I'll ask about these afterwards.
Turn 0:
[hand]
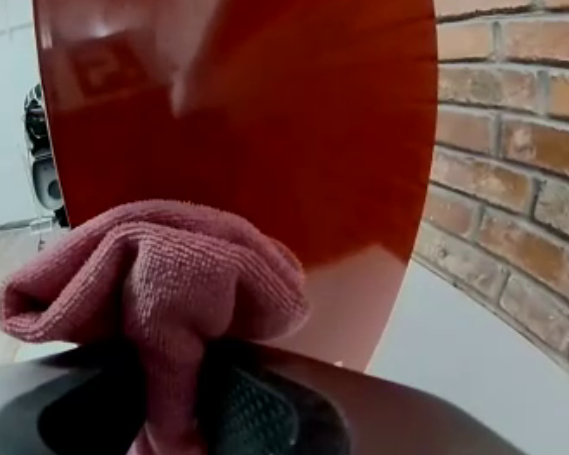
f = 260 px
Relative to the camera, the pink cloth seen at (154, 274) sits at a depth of 0.073 m.
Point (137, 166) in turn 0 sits 0.083 m from the camera.
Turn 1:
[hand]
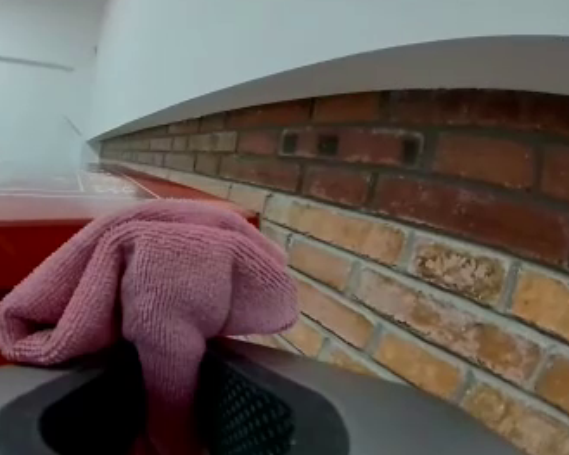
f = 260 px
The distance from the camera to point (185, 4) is 0.409 m.
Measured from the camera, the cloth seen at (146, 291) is 0.075 m away.
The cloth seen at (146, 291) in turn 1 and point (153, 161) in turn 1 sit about 0.928 m from each other.
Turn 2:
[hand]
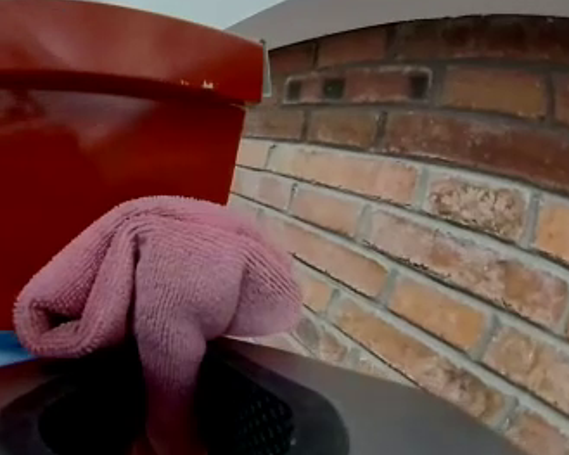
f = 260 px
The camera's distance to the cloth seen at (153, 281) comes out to 0.072 m.
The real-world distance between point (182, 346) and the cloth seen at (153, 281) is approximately 0.023 m.
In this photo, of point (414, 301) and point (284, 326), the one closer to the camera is point (284, 326).
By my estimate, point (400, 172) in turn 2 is 0.321 m from the camera.
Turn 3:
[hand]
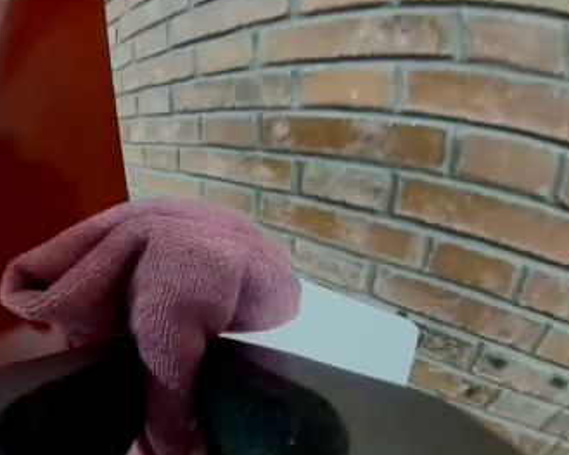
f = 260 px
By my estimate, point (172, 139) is 0.453 m from the camera.
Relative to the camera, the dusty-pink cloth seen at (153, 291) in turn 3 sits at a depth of 0.075 m.
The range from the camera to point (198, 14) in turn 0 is 0.075 m.
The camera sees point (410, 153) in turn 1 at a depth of 0.325 m.
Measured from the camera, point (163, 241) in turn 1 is 0.079 m away.
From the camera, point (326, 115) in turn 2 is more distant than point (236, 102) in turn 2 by 0.284 m.
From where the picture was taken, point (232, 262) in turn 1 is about 0.088 m away.
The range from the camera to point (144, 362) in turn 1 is 0.077 m.
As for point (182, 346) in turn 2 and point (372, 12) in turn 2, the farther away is point (372, 12) in turn 2.
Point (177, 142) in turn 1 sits 0.726 m from the camera.
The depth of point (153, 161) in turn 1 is 0.855 m.
